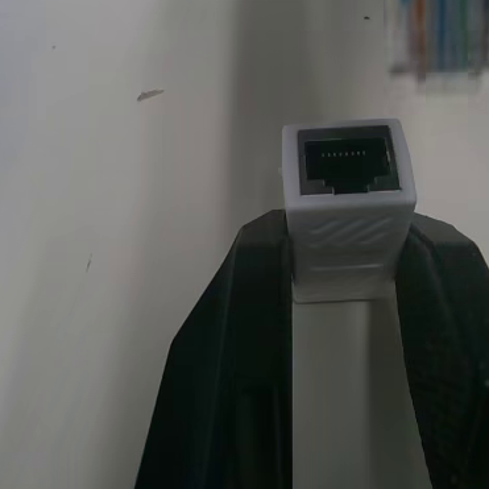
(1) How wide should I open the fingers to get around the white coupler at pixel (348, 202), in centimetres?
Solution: 2.0 cm
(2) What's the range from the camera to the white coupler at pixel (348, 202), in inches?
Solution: 3.1 in
